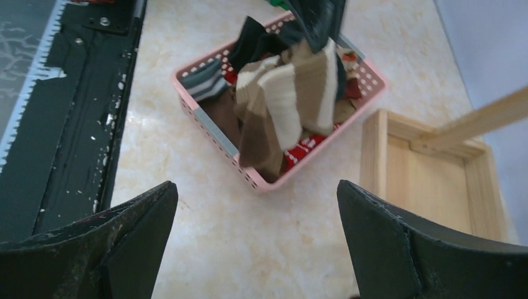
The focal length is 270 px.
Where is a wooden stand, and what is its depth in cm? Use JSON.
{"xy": [428, 168], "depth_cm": 50.2}
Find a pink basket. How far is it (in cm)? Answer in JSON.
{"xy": [371, 79], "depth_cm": 46.2}
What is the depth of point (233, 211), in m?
0.39
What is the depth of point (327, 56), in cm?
16.6
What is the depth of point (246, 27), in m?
0.40
